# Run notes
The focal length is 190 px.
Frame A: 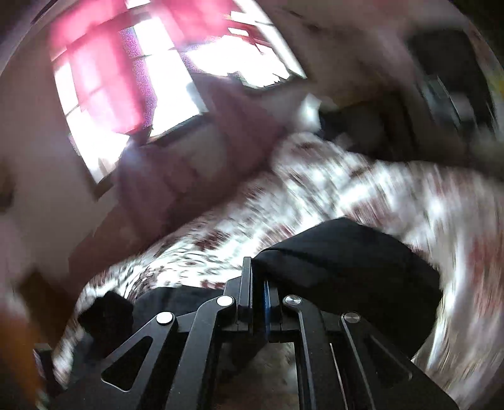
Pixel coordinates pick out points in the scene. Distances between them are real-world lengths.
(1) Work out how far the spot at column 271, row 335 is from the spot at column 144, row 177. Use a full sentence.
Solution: The Euclidean distance from the spot at column 271, row 335 to the spot at column 144, row 177 measures 111.9 centimeters.
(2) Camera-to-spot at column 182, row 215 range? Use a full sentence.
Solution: The z-distance from the camera to the spot at column 182, row 215 is 108.2 centimeters.
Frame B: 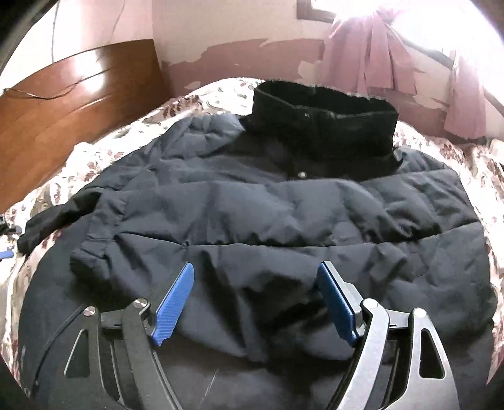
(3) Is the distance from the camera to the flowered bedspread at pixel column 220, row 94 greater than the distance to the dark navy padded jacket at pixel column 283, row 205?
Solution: yes
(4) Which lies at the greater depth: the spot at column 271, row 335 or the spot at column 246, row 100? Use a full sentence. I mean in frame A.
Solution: Between the spot at column 271, row 335 and the spot at column 246, row 100, the greater distance from the camera belongs to the spot at column 246, row 100.
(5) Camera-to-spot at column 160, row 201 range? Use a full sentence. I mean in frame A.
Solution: Seen from the camera, the spot at column 160, row 201 lies at a depth of 101.9 centimeters.
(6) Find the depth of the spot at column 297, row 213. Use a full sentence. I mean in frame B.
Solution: The picture puts the spot at column 297, row 213 at a depth of 17.0 centimeters.
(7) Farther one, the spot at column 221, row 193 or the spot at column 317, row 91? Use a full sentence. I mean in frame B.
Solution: When the spot at column 221, row 193 and the spot at column 317, row 91 are compared by camera distance, the farther is the spot at column 317, row 91.
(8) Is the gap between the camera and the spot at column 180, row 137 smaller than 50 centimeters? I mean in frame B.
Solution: yes
